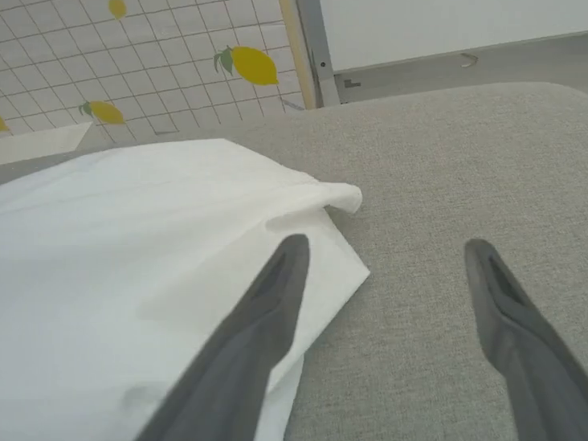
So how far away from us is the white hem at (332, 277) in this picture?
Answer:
About 0.226 meters
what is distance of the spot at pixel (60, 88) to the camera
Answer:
About 0.893 meters
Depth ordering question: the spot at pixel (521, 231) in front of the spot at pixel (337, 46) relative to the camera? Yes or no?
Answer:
Yes
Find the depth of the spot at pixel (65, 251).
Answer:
About 0.249 meters
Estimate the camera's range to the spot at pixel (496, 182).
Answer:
About 0.262 meters
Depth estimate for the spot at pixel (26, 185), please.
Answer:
About 0.300 meters
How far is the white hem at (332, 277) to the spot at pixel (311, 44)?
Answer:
About 0.865 meters
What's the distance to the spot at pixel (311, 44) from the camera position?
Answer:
About 0.959 meters
